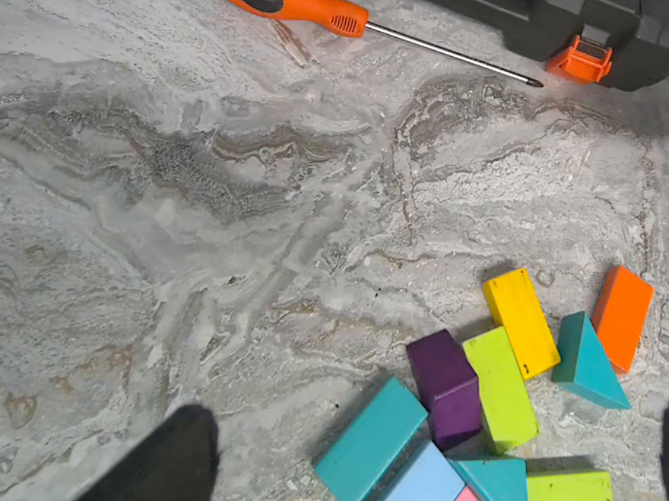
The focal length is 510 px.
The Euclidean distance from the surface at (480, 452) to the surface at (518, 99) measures 23.5 centimeters.
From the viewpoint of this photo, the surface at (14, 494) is 30.5 centimeters away.
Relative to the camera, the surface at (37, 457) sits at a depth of 30.9 centimeters.
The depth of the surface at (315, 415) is 31.9 centimeters.
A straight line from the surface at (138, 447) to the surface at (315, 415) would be 22.9 centimeters long.
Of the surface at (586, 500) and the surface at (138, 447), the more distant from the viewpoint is the surface at (586, 500).
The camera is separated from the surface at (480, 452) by 32.0 centimeters.
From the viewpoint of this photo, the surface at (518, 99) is 37.4 centimeters away.
